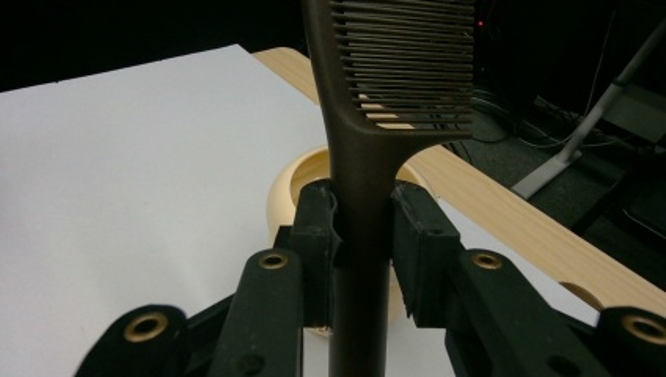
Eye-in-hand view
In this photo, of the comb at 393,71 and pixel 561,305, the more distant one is pixel 561,305.
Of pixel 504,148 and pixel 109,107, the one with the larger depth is pixel 504,148.
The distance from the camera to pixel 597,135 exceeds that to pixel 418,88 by 56.2 inches.
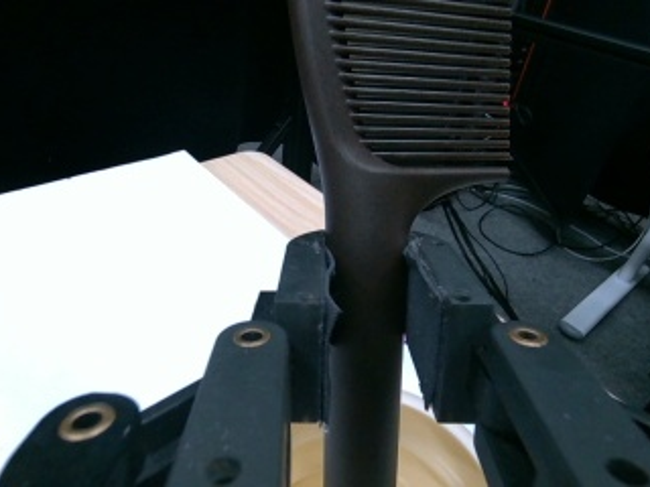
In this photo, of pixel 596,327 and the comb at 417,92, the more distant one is pixel 596,327.
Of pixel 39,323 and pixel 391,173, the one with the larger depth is pixel 39,323.
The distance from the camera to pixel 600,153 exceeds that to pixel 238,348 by 49.6 inches.
